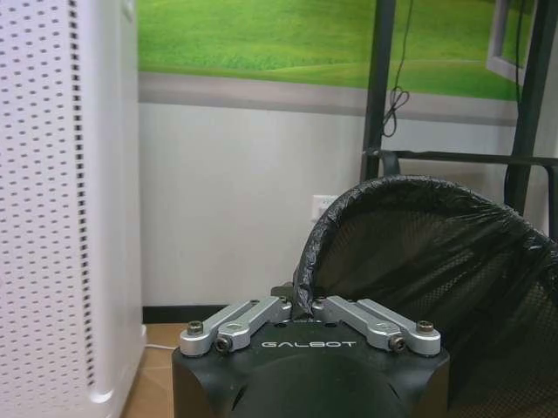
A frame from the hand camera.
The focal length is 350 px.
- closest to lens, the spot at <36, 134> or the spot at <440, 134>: spot at <36, 134>
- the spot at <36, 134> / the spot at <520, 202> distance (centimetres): 128.0
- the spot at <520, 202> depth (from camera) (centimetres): 109.8
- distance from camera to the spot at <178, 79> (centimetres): 99.0
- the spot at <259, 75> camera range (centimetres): 102.2
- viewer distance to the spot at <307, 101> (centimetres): 105.8
